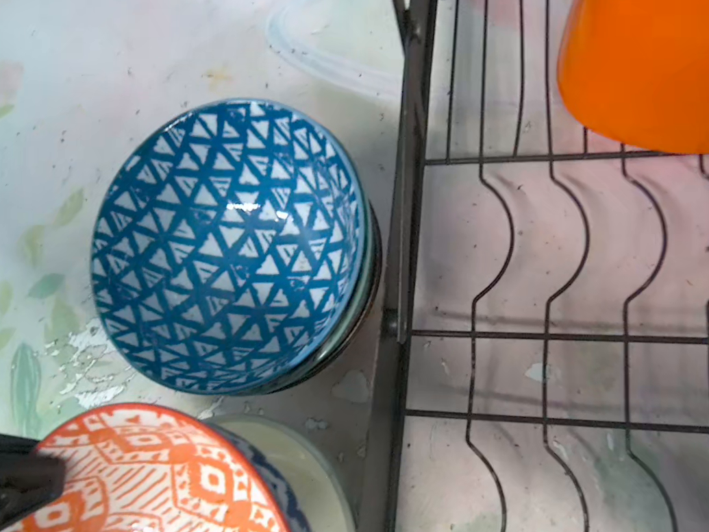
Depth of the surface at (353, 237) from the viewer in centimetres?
21.6

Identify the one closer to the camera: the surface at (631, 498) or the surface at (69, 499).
surface at (69, 499)

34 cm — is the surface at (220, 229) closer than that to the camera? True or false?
true

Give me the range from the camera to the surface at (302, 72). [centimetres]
34.1

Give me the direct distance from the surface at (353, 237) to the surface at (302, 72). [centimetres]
16.9

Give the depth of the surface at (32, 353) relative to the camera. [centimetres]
32.1

